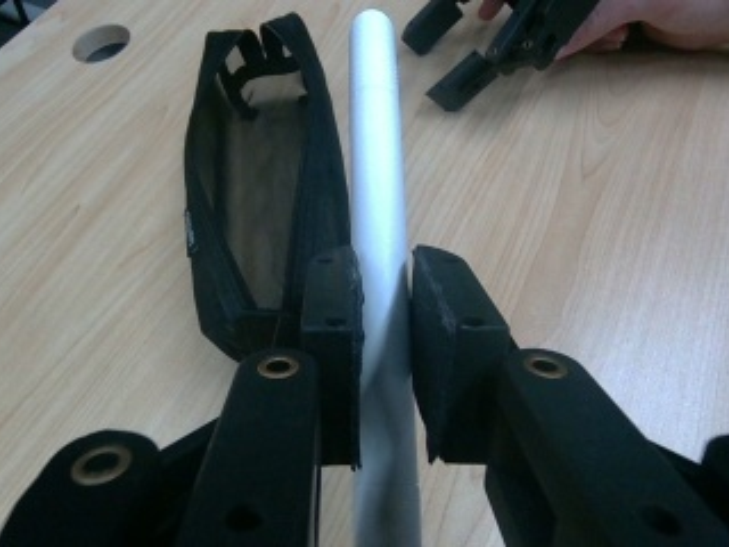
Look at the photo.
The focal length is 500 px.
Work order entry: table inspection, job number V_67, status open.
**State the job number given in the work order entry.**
Job number V_67

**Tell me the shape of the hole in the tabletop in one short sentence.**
The hole in the tabletop is round.

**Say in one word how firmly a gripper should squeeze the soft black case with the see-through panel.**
Gently

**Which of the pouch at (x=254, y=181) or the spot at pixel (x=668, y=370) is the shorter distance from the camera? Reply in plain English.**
I'd say the spot at pixel (x=668, y=370).

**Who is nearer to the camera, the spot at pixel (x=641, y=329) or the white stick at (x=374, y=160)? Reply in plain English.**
The white stick at (x=374, y=160) is closer.

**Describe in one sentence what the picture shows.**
A black gripper has its jaws on either side of a white rod above a wood-grain table, with a black mesh-like case to the left and part of a hand near another black device at the top right.

